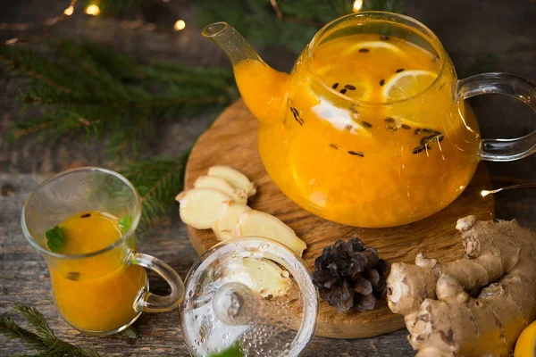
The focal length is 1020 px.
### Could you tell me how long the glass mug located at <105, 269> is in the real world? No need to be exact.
98 mm

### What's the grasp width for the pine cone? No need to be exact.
44 mm

